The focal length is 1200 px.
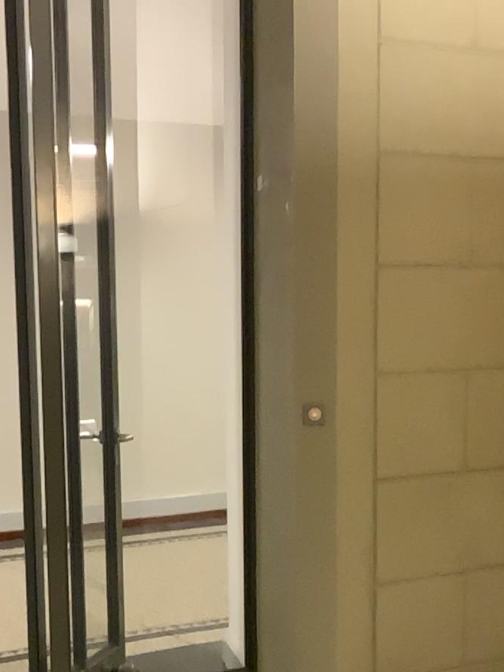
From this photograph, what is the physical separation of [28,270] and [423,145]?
5.03 feet

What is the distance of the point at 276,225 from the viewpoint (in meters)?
4.51

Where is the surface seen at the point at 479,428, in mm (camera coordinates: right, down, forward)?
(891, 365, 4801)

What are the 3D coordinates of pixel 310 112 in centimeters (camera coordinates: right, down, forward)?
(20, -78, 440)

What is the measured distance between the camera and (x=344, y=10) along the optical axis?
4.42 metres

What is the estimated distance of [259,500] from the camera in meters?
4.65

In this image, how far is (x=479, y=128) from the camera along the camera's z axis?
15.6ft

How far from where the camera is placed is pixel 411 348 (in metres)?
4.61

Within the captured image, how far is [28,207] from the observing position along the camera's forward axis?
426 cm

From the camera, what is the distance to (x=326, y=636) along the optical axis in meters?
4.38

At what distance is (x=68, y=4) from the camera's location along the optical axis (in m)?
4.84

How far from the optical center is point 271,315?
455cm

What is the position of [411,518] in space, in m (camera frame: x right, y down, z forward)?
(0.61, 0.70, 4.61)
